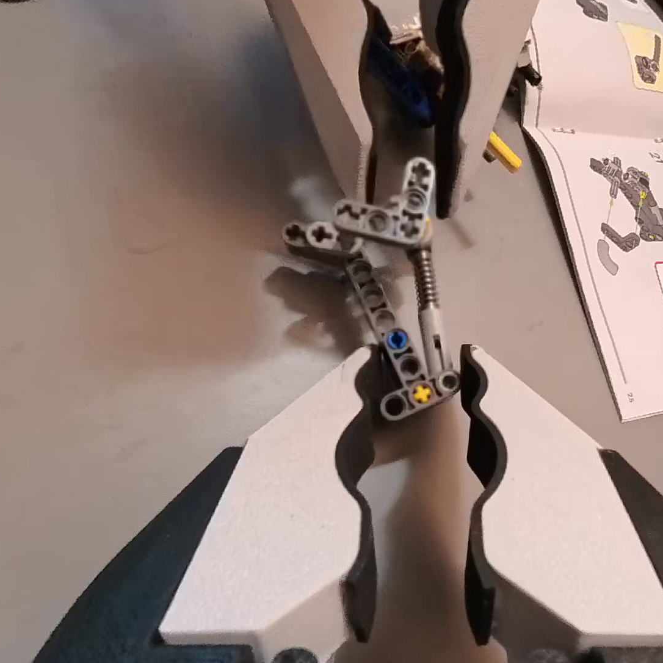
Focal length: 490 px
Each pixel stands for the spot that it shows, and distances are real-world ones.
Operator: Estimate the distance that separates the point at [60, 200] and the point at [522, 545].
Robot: 0.155m
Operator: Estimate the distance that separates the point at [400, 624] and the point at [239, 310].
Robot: 0.103m
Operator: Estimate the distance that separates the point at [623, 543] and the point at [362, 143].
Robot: 0.117m
